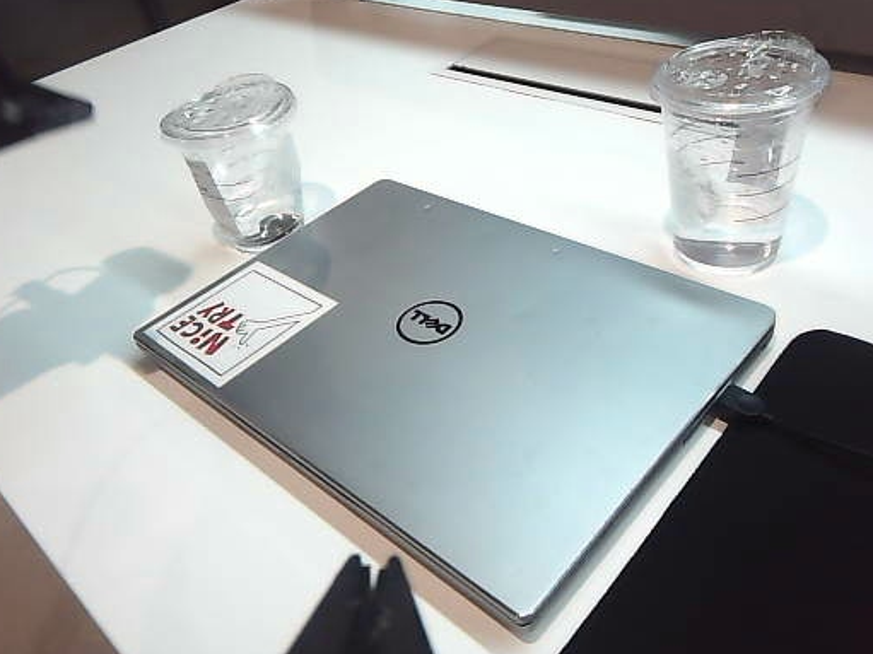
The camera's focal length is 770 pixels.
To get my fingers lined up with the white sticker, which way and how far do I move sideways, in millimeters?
left by 125 millimeters
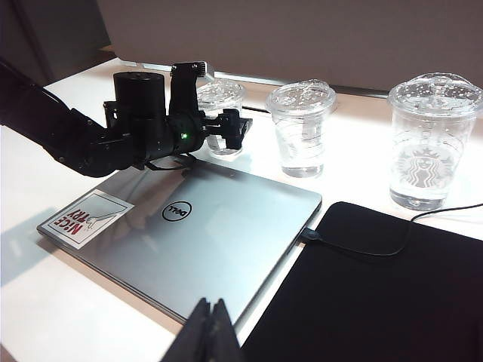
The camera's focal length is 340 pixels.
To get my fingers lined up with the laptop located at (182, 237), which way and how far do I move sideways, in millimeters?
left by 74 millimeters
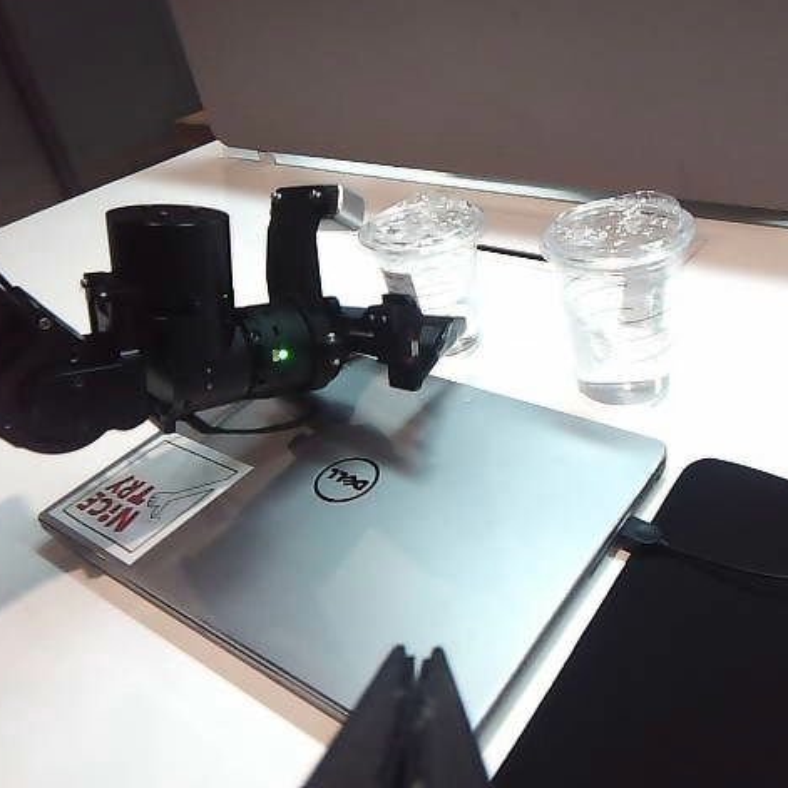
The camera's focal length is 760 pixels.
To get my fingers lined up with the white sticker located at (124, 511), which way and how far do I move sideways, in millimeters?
left by 222 millimeters
